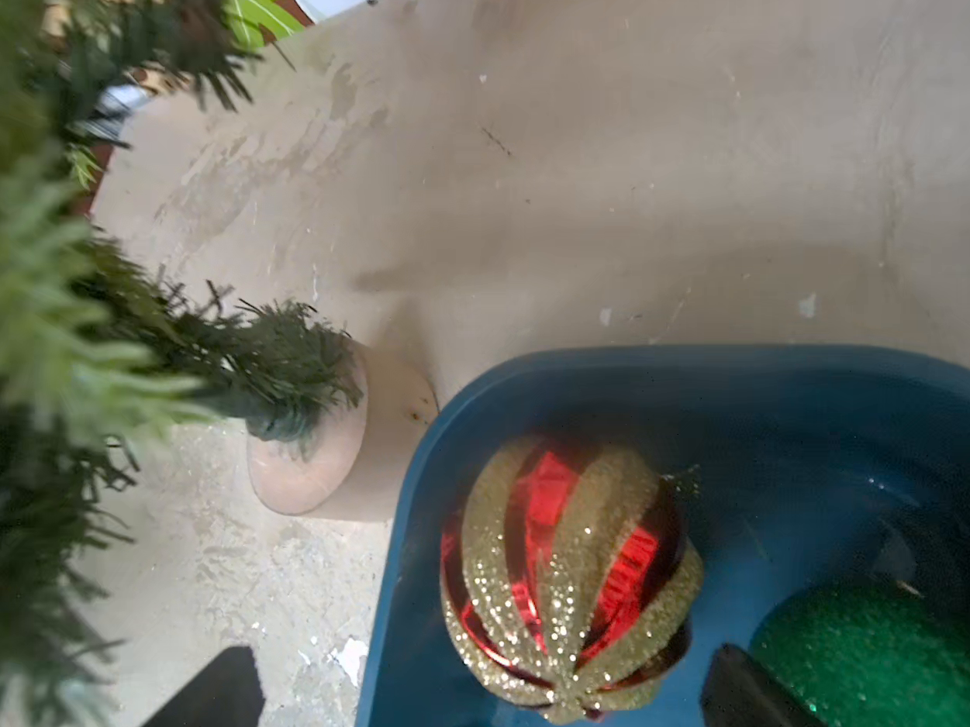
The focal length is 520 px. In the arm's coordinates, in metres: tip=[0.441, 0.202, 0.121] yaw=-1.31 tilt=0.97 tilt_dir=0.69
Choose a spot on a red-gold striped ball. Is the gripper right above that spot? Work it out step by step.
Red-gold striped ball: at (567, 585)
Spot straight below the gripper: (552, 663)
Gap right in the image: about 0.005 m
Gap up in the image: about 0.015 m
Image right, in the arm's axes = (cos(yaw), sin(yaw)) = (cos(-1.31), sin(-1.31)) = (0.258, -0.966)
Image up, in the arm's axes = (-sin(yaw), cos(yaw)) = (0.966, 0.258)
Move = gap right * image right + gap up * image up = 0.005 * (0.258, -0.966) + 0.015 * (0.966, 0.258) = (0.016, -0.001) m
New position = tip + move = (0.441, 0.202) + (0.016, -0.001) = (0.457, 0.201) m
Length of the move = sqrt(0.016^2 + (-0.001)^2) = 0.016 m
Lined up (within 0.02 m)? 0.016 < 0.02, so yes
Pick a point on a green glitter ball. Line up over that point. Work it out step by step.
Green glitter ball: at (905, 698)
Spot straight below the gripper: (552, 663)
Gap right in the image: about 0.066 m
Gap up in the image: about -0.004 m
Image right, in the arm's axes = (cos(yaw), sin(yaw)) = (cos(-1.31), sin(-1.31)) = (0.258, -0.966)
Image up, in the arm's axes = (-sin(yaw), cos(yaw)) = (0.966, 0.258)
Move = gap right * image right + gap up * image up = 0.066 * (0.258, -0.966) + (-0.004) * (0.966, 0.258) = (0.013, -0.065) m
New position = tip + move = (0.441, 0.202) + (0.013, -0.065) = (0.454, 0.137) m
Length of the move = sqrt(0.013^2 + (-0.065)^2) = 0.066 m
Lined up already (within 0.02 m)? 0.066 >= 0.02, so no
